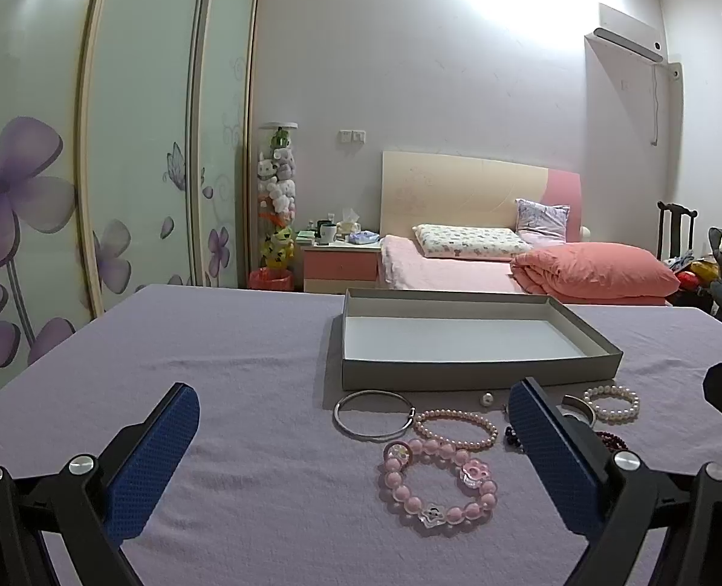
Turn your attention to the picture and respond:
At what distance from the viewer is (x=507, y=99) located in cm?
217.9

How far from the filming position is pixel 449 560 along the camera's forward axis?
0.177 metres

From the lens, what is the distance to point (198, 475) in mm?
230

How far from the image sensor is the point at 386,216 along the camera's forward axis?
2.341m

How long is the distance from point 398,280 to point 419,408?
1382mm

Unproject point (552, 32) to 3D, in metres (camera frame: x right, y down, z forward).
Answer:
(1.448, -1.918, 1.996)

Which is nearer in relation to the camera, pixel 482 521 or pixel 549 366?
pixel 482 521

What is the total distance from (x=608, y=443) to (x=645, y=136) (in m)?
3.259

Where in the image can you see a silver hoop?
(372, 414)

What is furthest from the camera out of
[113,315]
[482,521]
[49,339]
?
[49,339]

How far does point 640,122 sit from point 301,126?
273.5 cm

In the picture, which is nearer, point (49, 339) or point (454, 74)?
point (49, 339)

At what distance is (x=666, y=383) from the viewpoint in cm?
34.0

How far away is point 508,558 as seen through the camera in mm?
174

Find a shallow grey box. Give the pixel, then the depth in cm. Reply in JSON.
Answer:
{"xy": [477, 370], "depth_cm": 34.3}

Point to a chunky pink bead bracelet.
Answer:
(439, 486)

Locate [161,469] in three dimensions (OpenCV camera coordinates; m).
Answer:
(-0.051, 0.046, 0.078)

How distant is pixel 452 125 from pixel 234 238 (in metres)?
1.576

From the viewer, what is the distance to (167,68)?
43.24 inches

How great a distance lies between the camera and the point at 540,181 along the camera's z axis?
7.507ft
